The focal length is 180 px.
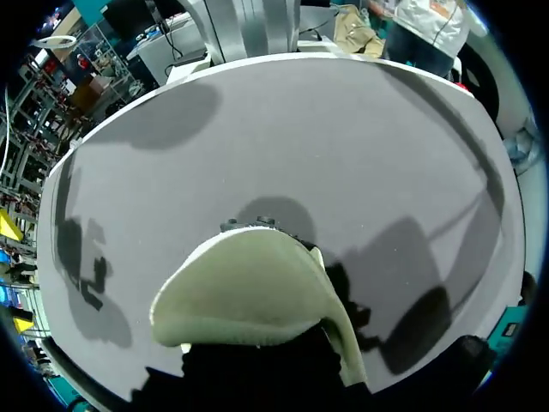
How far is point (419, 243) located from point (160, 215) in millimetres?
270

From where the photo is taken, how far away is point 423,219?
0.462ft

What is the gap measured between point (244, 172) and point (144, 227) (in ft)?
0.414

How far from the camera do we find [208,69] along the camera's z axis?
0.792ft

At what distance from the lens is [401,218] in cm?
14.4

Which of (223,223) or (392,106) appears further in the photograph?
(392,106)

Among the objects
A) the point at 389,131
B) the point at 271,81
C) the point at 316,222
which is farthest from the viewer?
the point at 271,81

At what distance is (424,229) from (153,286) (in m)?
0.288

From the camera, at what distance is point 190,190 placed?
0.171m

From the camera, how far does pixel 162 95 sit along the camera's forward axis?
0.231m

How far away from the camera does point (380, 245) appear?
0.460ft

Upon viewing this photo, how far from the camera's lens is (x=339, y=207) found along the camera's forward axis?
153 mm

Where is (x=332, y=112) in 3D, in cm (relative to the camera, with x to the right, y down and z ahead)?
(7.5, -10.9, 18.4)

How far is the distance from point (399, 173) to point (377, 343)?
0.177 meters

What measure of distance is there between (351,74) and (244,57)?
40.5 cm

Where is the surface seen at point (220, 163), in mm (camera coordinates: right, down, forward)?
(-49, -43, 176)

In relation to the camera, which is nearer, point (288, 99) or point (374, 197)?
point (374, 197)

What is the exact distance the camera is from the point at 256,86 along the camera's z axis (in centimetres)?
20.8

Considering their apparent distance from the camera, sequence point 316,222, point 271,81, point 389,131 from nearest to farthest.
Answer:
point 316,222, point 389,131, point 271,81

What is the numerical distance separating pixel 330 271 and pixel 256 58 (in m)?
0.330

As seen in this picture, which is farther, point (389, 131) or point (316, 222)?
point (389, 131)

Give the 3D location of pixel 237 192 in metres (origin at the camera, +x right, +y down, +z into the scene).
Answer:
(-0.029, -0.012, 0.165)

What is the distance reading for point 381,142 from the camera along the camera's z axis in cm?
16.9
